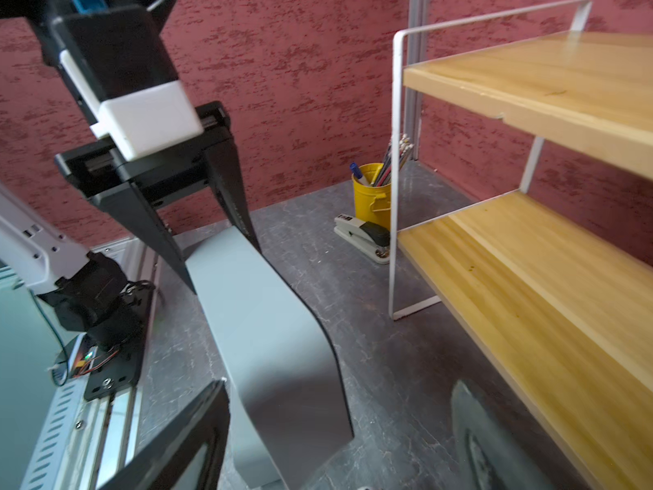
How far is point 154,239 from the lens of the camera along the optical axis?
0.175 meters

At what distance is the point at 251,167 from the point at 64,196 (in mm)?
404

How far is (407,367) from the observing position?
386 millimetres

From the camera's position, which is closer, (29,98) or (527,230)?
(527,230)

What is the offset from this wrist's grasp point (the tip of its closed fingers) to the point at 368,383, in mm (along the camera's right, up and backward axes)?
(54, -128, -283)

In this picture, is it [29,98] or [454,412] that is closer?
[454,412]

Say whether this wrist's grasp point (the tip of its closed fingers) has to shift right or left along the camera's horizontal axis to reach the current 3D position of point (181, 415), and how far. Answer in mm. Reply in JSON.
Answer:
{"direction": "left", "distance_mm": 44}

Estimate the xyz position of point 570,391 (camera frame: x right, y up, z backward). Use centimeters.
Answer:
(17.8, -10.0, -19.5)

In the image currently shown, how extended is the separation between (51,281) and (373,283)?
45.7cm

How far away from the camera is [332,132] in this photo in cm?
74.9

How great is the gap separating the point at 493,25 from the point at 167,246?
0.661 m

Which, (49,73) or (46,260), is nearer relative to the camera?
(46,260)

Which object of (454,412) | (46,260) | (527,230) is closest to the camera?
(454,412)

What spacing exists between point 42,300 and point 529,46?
63.7cm

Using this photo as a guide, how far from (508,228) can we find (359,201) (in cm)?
29.0

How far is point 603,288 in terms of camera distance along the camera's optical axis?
24.9 cm

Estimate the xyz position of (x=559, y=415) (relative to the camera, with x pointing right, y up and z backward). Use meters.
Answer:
(0.162, -0.110, -0.186)

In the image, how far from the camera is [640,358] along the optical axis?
0.203 meters

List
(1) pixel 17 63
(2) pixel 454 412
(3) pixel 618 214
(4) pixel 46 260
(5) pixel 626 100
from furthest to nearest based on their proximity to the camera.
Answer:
(1) pixel 17 63 > (3) pixel 618 214 > (4) pixel 46 260 > (5) pixel 626 100 > (2) pixel 454 412

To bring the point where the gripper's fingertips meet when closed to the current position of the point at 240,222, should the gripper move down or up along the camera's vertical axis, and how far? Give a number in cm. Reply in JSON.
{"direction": "up", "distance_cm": 6.4}

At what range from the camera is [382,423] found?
0.342 metres

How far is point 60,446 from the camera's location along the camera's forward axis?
1.240 ft

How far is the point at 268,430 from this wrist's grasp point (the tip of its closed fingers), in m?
0.040

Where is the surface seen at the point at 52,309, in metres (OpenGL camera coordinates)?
(-0.400, -0.087, -0.418)

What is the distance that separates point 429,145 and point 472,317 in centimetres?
65.4

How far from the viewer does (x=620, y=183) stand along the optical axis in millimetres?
393

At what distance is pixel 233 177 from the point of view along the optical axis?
19.5 cm
